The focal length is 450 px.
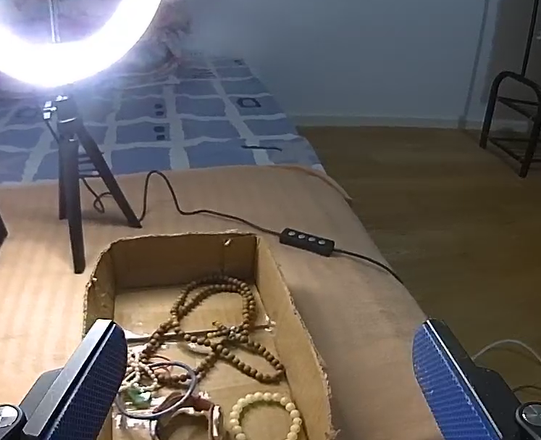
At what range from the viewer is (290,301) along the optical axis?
15.19 inches

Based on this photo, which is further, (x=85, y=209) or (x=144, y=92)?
(x=144, y=92)

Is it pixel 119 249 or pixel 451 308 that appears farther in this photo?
pixel 451 308

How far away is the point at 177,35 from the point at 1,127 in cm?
54.8

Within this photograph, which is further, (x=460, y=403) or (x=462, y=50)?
(x=462, y=50)

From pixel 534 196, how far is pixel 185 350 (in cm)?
153.1

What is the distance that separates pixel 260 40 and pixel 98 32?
4.488 ft

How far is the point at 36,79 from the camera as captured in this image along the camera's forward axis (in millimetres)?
431

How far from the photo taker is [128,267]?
45.2 cm

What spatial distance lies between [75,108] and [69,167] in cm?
6.9

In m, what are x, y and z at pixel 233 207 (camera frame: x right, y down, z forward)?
(-0.053, -0.018, 0.639)

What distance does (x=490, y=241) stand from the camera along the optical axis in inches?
48.02

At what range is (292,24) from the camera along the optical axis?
1660 mm

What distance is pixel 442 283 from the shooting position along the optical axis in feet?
3.476

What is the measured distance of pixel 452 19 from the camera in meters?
1.762

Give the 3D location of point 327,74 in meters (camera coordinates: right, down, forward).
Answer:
(0.242, -0.613, 1.804)

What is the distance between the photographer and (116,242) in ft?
1.428
